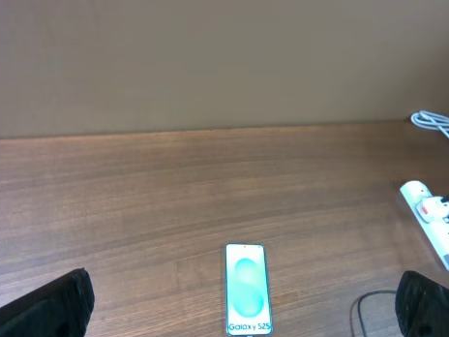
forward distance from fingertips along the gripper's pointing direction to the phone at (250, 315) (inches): 11
